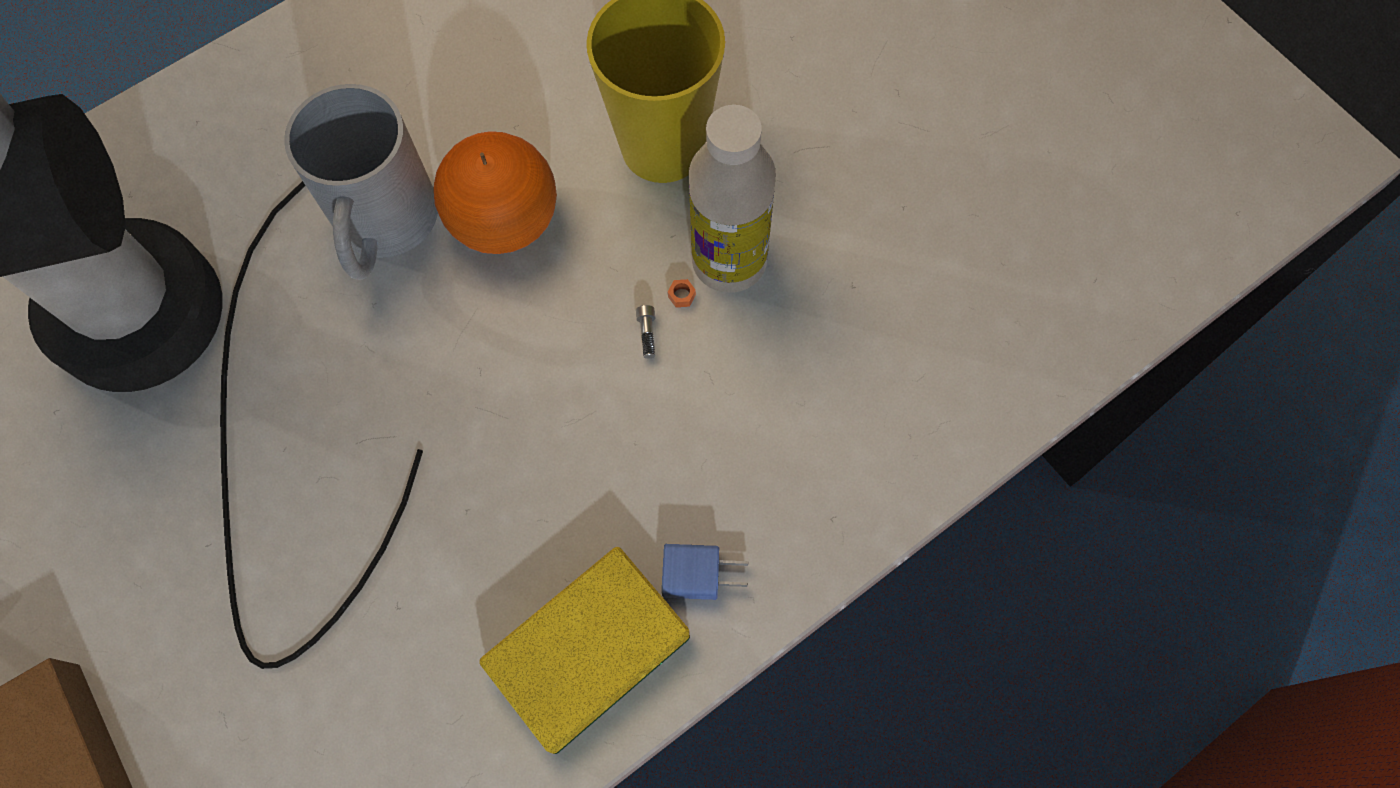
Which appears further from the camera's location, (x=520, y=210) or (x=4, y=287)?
(x=4, y=287)

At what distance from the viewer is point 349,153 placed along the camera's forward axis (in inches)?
29.37

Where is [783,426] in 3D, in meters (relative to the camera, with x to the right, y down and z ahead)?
(0.053, 0.021, 0.708)

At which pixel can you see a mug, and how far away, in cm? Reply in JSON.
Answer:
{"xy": [351, 149], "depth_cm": 74.4}

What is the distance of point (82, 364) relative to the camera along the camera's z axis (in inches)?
27.14

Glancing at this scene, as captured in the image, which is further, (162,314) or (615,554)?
(162,314)

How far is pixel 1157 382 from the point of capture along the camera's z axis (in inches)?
46.64

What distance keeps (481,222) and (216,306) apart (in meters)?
0.188

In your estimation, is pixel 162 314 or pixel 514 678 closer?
pixel 514 678

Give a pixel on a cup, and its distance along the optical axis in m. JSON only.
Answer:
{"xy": [657, 66], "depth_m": 0.746}

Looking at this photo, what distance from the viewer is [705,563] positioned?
66.0 cm

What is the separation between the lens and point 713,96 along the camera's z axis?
0.699 m

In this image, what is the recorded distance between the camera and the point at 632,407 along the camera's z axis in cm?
71.3

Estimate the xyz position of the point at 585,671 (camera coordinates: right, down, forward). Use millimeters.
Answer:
(-65, 157, 633)

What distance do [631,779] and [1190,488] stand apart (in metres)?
0.834

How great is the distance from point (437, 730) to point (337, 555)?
0.124m

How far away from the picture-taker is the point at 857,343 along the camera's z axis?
727mm

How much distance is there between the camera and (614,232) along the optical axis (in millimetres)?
757

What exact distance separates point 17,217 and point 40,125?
47 mm
